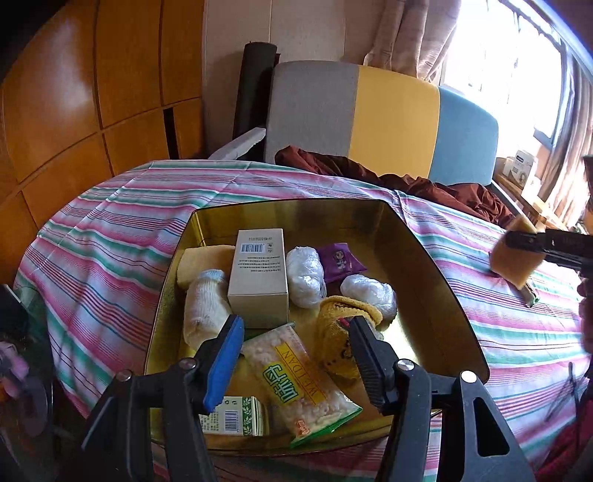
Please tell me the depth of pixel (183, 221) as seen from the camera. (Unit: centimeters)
Estimated at 33.9 cm.
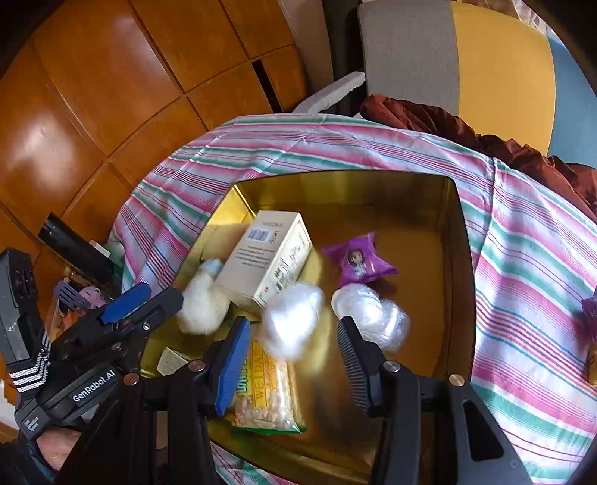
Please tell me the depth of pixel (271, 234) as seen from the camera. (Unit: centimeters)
Estimated at 21.5 cm.
